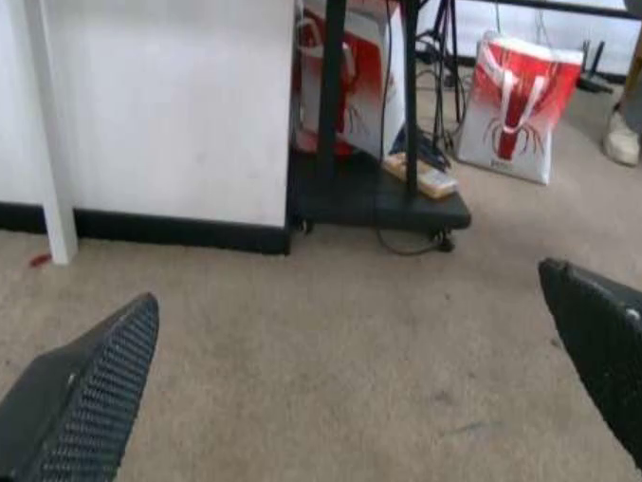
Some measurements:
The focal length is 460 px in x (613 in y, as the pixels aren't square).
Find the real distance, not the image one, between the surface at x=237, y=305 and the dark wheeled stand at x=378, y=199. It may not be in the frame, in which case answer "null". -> Approx. 39.3 centimetres.
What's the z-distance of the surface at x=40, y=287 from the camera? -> Approx. 81.3 centimetres.
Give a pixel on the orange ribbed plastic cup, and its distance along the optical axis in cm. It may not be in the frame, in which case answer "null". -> null
